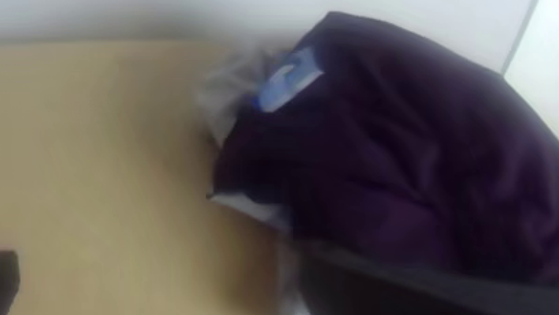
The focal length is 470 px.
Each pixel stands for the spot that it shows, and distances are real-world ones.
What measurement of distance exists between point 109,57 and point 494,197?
36.8cm

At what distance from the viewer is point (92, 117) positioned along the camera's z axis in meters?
0.376

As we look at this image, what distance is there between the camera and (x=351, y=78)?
0.297 meters

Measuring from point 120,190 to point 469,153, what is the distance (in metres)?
0.243

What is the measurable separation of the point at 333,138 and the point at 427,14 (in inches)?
19.03

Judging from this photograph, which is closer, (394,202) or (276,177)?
(394,202)

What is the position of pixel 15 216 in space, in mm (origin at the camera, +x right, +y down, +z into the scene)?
(-187, 44, 297)

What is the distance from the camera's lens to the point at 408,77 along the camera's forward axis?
0.964 ft

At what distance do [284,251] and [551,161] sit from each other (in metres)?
0.191

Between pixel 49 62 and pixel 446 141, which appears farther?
pixel 49 62

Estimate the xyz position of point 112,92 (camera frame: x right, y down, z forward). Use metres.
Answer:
(-0.151, -0.060, 0.405)

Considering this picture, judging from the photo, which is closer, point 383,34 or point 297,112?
point 297,112

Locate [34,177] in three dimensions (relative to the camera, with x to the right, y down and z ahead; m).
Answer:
(-0.185, 0.017, 0.323)

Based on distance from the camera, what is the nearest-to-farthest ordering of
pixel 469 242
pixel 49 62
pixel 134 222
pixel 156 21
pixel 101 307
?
pixel 469 242 → pixel 101 307 → pixel 134 222 → pixel 49 62 → pixel 156 21

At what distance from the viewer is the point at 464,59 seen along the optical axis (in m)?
0.317

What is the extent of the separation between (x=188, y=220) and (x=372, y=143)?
0.466ft

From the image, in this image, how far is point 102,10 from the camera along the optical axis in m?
0.555

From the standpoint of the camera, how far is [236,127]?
1.014ft

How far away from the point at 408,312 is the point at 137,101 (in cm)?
36.9

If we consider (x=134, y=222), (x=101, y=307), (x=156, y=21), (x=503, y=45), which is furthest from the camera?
(x=503, y=45)

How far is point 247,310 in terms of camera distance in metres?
0.289

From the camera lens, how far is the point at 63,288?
0.269 meters

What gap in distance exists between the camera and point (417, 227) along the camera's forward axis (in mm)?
242
